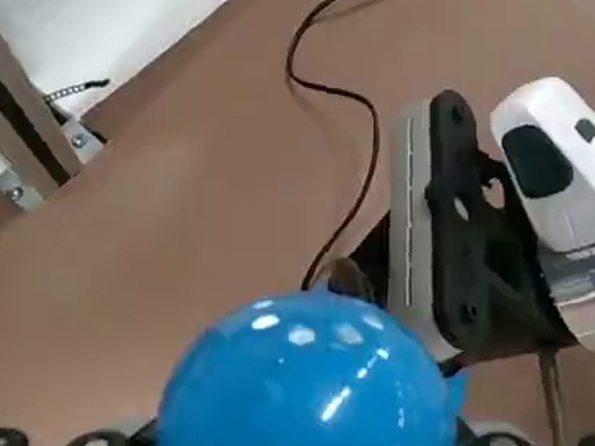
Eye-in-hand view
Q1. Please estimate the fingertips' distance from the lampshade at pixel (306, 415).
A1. Around 57 millimetres, I'd say.

